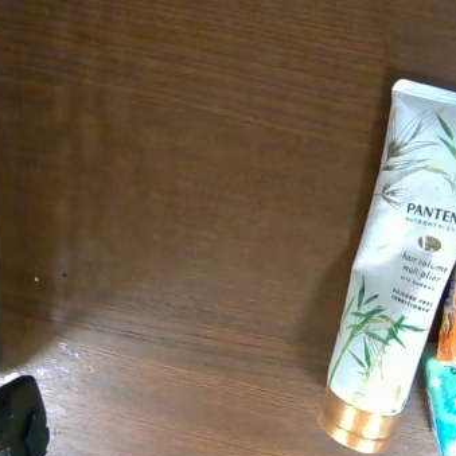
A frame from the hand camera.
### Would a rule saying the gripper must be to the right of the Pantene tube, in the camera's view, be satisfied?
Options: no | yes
no

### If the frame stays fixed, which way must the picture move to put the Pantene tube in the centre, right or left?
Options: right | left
left

